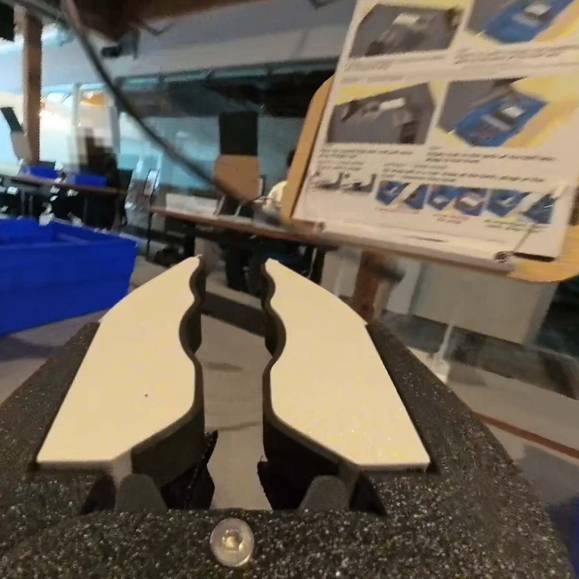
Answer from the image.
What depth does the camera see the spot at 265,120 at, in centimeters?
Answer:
447.1 centimeters.
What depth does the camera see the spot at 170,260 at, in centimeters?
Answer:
275.2 centimeters.
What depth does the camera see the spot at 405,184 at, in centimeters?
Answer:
45.9 centimeters.
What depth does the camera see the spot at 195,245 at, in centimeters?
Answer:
266.2 centimeters.
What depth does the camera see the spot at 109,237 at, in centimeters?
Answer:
53.7 centimeters.
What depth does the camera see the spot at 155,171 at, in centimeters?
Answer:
391.8 centimeters.
